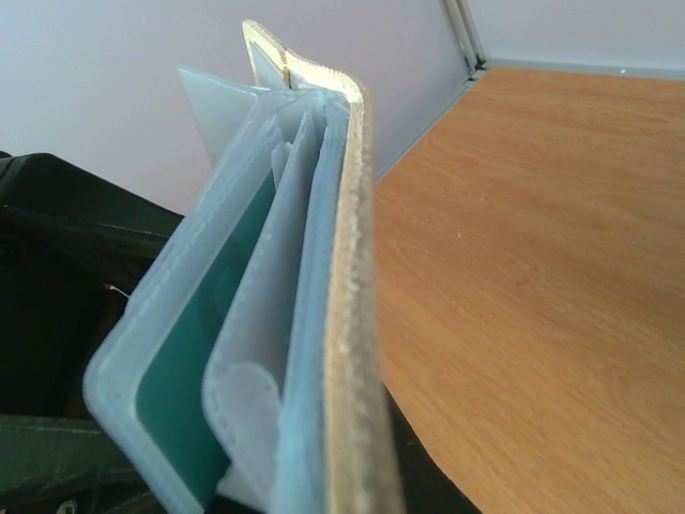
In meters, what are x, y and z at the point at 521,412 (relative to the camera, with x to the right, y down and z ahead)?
(0.165, 0.144, 0.379)

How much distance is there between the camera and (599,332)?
38.5 cm

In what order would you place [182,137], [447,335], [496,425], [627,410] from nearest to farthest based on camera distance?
[627,410] → [496,425] → [447,335] → [182,137]

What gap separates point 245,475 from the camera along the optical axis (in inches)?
2.16

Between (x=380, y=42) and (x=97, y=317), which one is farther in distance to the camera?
(x=380, y=42)

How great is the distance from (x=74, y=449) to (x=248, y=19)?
60.0 centimetres

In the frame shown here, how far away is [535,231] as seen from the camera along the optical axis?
48.2 cm

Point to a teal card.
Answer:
[183,396]

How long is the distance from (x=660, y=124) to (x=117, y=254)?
1.910 ft

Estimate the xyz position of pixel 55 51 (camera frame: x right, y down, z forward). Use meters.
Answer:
(-0.321, -0.228, 0.470)

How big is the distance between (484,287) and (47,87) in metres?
0.550

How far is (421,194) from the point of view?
0.622 meters

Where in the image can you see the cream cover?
(352, 321)

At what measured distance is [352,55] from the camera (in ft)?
2.165

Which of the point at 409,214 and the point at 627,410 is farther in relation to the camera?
the point at 409,214

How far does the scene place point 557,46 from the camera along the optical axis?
0.629m

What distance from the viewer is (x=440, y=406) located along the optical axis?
0.422 m

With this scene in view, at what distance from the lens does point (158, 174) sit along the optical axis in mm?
582

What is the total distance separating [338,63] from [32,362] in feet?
2.070
